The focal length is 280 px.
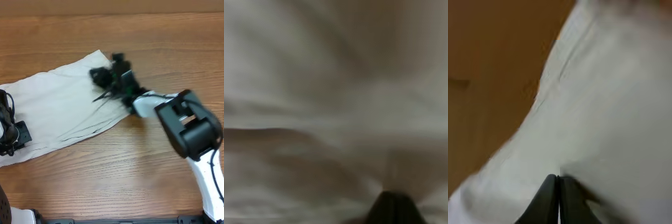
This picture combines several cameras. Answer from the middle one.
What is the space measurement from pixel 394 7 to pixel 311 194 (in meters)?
0.083

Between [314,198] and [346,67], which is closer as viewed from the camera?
[346,67]

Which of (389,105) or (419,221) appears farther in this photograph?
(389,105)

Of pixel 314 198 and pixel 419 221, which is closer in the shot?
pixel 419 221

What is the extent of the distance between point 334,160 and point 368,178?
0.052 feet

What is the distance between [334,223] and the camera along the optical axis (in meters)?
0.124

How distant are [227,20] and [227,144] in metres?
0.049

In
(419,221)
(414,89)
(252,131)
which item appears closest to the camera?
(419,221)

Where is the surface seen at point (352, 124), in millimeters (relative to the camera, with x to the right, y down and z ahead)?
(7, 5, 105)

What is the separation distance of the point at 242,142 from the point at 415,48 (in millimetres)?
78

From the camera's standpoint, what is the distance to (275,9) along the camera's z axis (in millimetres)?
97

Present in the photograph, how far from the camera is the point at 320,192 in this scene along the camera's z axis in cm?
12.1

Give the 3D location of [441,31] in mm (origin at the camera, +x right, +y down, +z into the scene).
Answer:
(35, -27, 86)

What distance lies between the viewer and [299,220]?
0.129 meters

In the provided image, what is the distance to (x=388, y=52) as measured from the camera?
0.305 feet

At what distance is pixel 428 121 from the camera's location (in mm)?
97

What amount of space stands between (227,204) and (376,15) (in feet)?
0.347

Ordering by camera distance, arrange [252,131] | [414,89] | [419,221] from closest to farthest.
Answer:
[419,221] → [414,89] → [252,131]

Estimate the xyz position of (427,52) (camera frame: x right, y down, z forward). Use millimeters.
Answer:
(31, -20, 89)

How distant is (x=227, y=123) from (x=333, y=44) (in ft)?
0.175

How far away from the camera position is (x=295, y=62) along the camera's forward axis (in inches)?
4.06

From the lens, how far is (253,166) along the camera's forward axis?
4.94 inches

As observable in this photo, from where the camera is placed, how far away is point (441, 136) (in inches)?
3.84
